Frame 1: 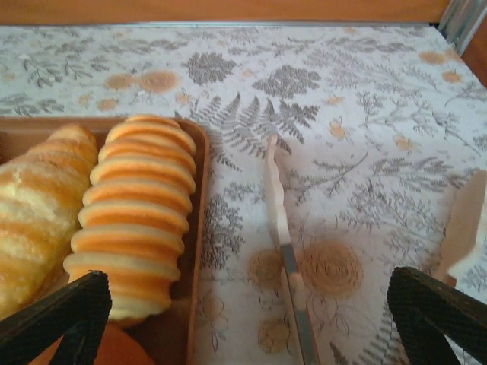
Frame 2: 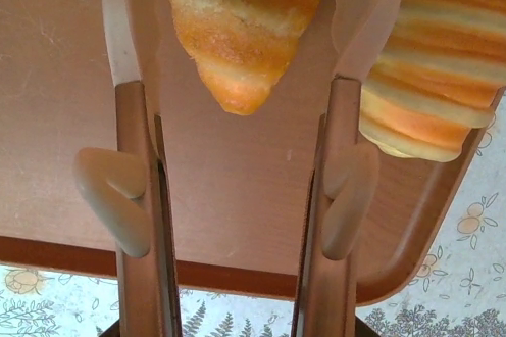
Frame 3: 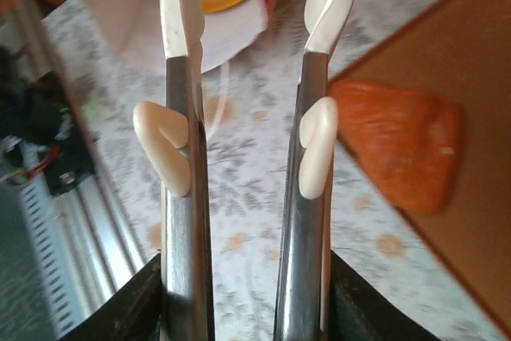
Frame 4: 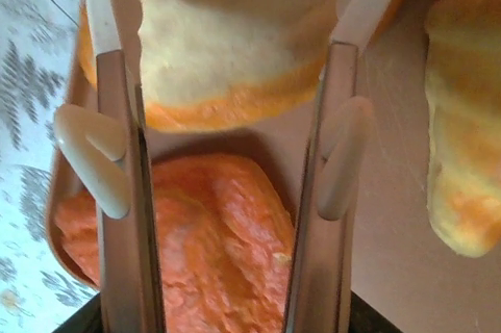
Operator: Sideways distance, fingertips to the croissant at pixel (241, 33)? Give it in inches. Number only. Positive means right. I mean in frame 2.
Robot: 0.1
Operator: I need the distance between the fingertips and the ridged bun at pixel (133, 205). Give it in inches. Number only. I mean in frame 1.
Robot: 3.9
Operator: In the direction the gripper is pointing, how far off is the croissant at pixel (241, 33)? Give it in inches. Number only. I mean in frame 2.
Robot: 3.1
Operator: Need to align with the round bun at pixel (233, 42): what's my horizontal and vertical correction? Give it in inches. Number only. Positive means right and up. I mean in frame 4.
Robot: (0.2, 1.9)
